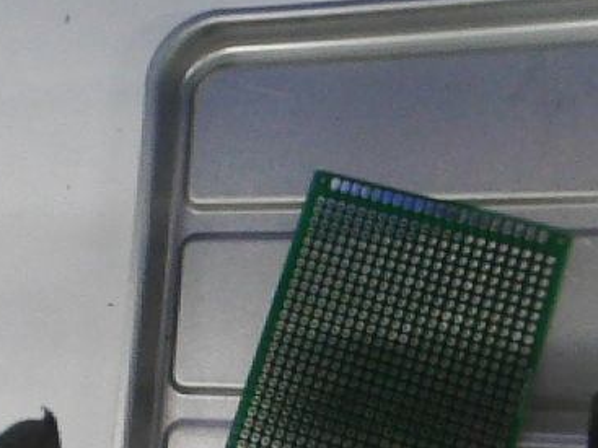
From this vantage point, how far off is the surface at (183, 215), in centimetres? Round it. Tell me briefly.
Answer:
Close to 20 cm.
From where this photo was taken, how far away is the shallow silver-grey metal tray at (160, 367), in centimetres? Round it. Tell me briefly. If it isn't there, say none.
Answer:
19 cm.
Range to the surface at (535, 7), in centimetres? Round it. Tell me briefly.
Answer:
Approximately 19 cm.
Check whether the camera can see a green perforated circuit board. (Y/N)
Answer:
Y
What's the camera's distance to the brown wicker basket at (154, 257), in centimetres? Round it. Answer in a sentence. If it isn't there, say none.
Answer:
none
